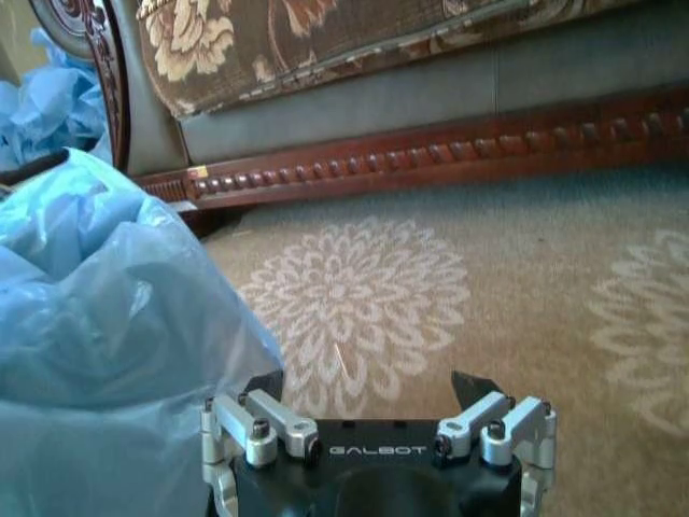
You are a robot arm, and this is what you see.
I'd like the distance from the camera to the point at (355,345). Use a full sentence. The camera is separated from the point at (355,345) by 0.524 metres.
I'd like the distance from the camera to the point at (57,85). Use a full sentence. The camera is separated from the point at (57,85) by 1.166 metres.
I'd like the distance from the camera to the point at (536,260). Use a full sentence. The camera is separated from the point at (536,260) by 0.558 metres.
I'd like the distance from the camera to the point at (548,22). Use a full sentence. The camera is separated from the point at (548,22) by 0.458 metres.
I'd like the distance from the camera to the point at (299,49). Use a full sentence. The camera is separated from the point at (299,49) by 0.558 metres.
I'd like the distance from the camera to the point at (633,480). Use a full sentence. The camera is separated from the point at (633,480) by 0.310 metres.
